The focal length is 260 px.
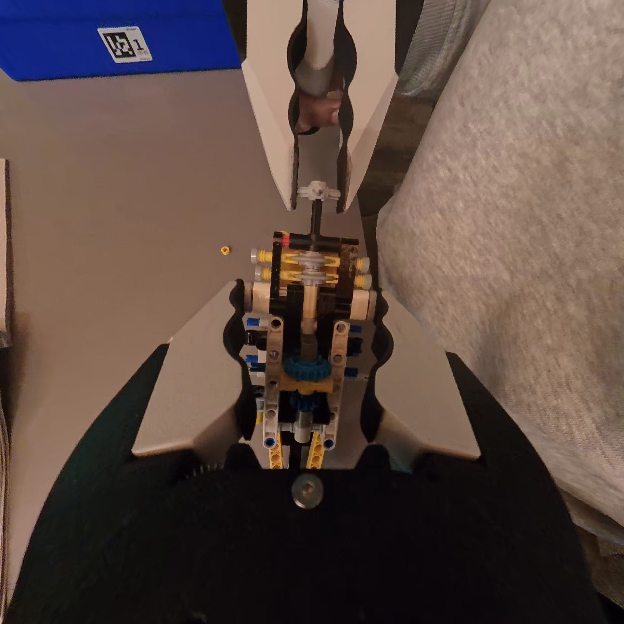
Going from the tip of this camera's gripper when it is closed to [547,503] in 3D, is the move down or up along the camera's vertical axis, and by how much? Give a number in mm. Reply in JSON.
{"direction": "down", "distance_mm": 52}

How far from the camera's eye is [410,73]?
22.9cm

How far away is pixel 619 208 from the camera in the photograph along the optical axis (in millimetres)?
110

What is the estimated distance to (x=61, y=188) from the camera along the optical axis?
257mm

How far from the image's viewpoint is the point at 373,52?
11.7 centimetres

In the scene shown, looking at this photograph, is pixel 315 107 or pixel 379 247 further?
pixel 379 247

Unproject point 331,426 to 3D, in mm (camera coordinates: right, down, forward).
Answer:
(10, 56, 129)

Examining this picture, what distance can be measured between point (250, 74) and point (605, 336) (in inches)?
7.58

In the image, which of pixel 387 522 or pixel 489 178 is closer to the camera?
pixel 387 522

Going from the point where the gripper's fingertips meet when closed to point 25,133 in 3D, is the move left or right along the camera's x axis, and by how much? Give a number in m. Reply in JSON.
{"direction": "left", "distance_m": 0.298}

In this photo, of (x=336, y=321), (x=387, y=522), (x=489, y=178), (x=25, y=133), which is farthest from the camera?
(x=25, y=133)

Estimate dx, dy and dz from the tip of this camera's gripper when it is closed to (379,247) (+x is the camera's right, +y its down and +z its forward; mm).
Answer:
(57, -40, 69)

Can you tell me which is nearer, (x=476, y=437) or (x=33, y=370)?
(x=476, y=437)

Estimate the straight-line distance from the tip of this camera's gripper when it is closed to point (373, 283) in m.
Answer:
0.12

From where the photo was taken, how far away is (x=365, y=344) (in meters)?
0.24

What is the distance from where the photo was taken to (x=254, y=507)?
1.88 inches

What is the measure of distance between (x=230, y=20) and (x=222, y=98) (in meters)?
0.25

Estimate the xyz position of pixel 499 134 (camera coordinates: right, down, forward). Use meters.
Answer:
(0.101, -0.096, 0.142)

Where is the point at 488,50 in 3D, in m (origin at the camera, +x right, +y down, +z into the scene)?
(0.096, -0.142, 0.142)

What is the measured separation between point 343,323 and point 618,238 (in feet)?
0.40

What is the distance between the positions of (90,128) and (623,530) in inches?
23.43

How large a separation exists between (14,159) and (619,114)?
45.7 centimetres

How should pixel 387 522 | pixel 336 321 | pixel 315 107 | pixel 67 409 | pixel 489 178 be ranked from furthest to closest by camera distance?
pixel 67 409 → pixel 315 107 → pixel 489 178 → pixel 336 321 → pixel 387 522

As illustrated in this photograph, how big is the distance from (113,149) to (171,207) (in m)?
0.10

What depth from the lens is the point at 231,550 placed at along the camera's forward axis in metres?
0.04

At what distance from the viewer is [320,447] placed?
13.8 centimetres

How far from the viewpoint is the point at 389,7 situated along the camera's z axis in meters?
0.12
